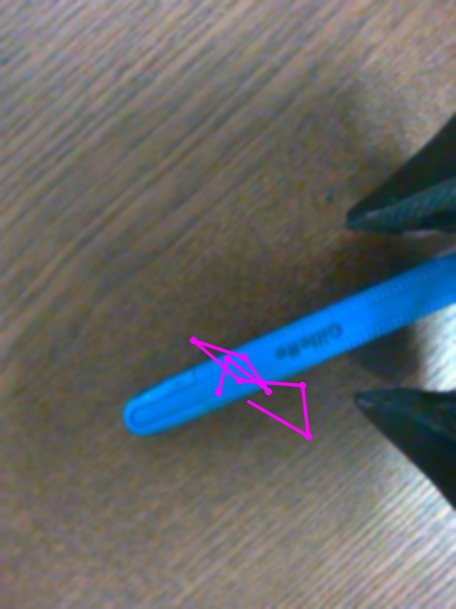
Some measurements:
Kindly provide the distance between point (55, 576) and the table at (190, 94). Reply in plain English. Roughly 0.127 m in a straight line.
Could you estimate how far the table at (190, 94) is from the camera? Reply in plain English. The table at (190, 94) sits about 0.108 m away.
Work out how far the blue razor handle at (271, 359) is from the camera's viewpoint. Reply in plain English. 0.090 m, roughly.
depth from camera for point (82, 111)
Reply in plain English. Estimated at 0.108 m.
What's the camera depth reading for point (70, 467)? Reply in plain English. It's roughly 0.101 m from the lens.
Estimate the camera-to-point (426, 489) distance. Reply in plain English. Depth: 0.099 m.
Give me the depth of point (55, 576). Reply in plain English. Approximately 0.099 m.
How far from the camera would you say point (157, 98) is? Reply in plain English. 0.108 m, roughly.
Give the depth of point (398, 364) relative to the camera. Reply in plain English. Roughly 0.101 m.
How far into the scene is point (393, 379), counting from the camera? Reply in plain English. Roughly 0.101 m from the viewpoint.
